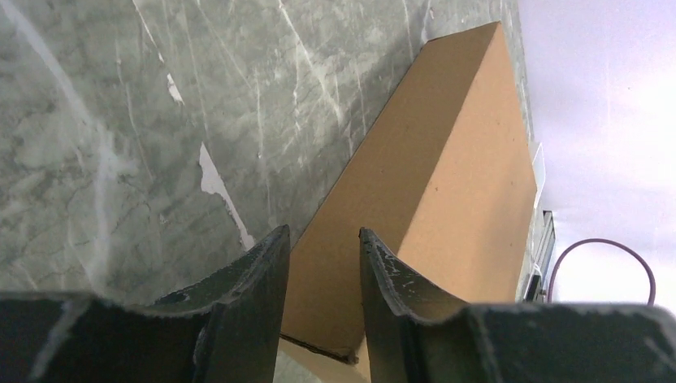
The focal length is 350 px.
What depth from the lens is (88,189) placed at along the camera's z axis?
0.116 meters

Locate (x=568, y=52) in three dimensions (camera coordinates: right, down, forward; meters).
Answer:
(0.391, -0.235, 0.588)

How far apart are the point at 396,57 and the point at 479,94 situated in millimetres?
70

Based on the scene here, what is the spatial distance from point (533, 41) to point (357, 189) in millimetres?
588

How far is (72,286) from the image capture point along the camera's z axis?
112 millimetres

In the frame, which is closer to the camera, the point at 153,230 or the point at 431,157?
the point at 153,230

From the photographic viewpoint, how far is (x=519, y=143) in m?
0.311

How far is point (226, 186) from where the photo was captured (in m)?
0.155

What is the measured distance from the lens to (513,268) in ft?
1.007

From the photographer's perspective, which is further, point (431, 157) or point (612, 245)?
point (612, 245)

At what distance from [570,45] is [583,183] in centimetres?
26.5

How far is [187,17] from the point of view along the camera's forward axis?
0.464ft

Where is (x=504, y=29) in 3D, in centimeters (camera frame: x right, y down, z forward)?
(23.5, -22.7, 48.9)

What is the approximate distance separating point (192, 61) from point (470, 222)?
0.182 metres

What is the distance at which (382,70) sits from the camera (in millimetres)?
251

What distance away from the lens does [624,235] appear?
0.684 meters

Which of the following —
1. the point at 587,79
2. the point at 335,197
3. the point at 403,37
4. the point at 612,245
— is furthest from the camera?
the point at 612,245

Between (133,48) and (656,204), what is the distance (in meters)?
0.824

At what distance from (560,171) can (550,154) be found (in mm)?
40

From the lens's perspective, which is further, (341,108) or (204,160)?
(341,108)

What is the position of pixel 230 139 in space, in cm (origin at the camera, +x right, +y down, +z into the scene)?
(-4.8, -2.3, 15.6)

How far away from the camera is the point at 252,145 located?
0.543 ft

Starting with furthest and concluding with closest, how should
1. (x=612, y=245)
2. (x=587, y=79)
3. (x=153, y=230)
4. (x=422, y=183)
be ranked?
(x=612, y=245)
(x=587, y=79)
(x=422, y=183)
(x=153, y=230)
